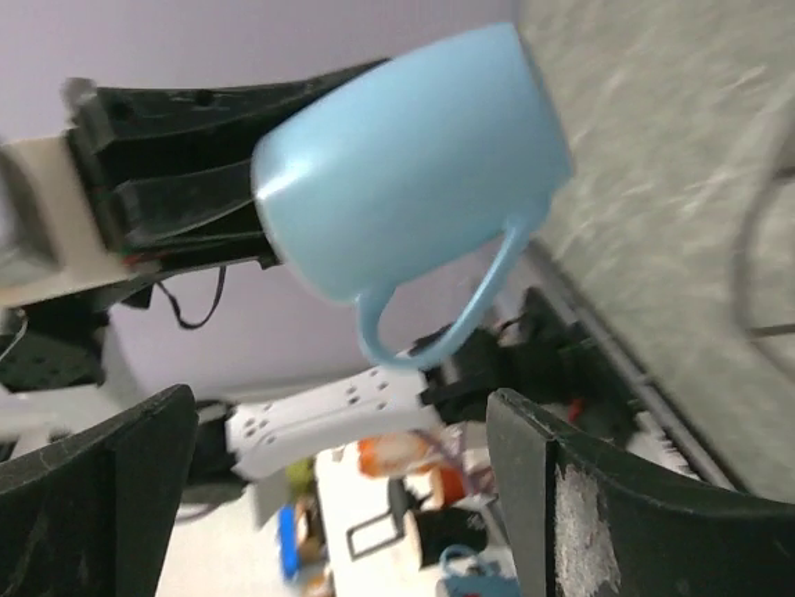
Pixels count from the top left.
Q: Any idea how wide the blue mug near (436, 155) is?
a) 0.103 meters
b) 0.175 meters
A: a) 0.103 meters
